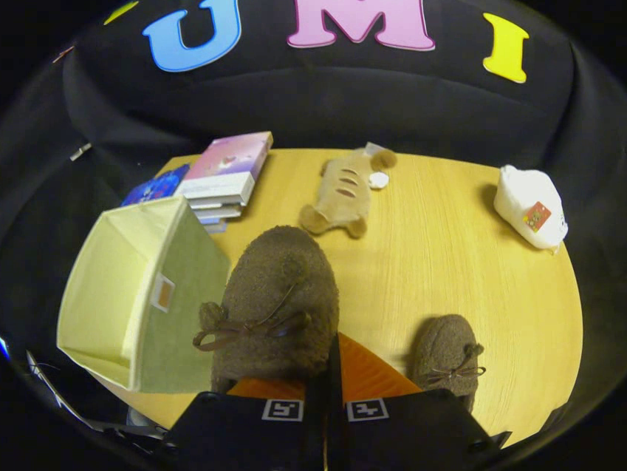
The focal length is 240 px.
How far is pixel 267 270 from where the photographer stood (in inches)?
5.38

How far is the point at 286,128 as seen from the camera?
63.3cm

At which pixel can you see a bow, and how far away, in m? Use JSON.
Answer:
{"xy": [242, 327], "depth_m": 0.110}

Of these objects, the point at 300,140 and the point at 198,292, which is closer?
the point at 198,292

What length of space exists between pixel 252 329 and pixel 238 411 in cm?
5.4

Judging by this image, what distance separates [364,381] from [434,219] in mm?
397

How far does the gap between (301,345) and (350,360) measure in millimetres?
26

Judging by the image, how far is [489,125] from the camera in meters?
0.470

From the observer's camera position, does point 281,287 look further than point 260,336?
Yes

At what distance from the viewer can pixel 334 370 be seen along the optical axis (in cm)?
9.4

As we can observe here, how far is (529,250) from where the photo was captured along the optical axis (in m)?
0.332

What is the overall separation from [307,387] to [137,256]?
448 mm

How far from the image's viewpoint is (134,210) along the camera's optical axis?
295 millimetres

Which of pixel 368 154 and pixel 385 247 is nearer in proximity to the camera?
pixel 385 247

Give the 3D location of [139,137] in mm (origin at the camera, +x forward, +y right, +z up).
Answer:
(721, -723, 463)

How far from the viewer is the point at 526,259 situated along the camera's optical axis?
32.3cm

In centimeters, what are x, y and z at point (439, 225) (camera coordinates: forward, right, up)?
(40.0, 22.8, 2.3)

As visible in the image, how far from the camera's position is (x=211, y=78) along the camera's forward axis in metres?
0.495

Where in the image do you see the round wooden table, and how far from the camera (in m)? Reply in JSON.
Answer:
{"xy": [475, 282], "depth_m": 0.321}

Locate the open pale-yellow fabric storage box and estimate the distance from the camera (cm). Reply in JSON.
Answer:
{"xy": [132, 296], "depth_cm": 34.5}
